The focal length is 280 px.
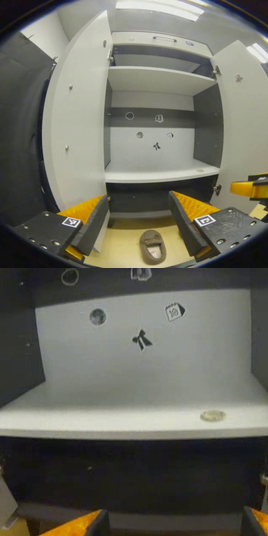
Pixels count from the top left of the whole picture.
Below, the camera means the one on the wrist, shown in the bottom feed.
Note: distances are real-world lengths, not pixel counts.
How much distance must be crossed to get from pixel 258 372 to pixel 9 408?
0.479 metres

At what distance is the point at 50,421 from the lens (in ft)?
1.282

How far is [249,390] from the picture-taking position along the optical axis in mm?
430

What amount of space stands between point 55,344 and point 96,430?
1.239 feet

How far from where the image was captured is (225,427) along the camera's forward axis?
30.4 cm

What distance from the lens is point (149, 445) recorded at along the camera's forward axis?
24.91 inches

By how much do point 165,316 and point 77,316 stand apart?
8.06 inches

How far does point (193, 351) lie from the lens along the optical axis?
57.3 cm

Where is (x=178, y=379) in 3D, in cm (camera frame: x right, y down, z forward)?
(9.9, -5.7, 60.2)

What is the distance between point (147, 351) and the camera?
1.945 ft

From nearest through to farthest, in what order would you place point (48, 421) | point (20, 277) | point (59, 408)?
point (48, 421) → point (59, 408) → point (20, 277)

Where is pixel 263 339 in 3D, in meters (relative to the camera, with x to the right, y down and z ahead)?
(0.220, -0.123, 0.416)

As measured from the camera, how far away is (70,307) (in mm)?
586

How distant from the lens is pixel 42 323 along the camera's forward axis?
2.003 ft

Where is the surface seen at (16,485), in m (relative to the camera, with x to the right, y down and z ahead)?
(-0.234, 0.181, 0.472)

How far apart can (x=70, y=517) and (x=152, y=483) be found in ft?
0.571

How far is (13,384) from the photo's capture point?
528 mm

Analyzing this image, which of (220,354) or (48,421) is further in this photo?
(220,354)

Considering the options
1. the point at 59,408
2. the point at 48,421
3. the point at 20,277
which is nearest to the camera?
the point at 48,421

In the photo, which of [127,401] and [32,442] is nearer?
[127,401]

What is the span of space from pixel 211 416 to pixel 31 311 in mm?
506

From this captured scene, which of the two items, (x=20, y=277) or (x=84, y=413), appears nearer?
(x=84, y=413)

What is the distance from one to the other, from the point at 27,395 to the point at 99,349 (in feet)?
0.661
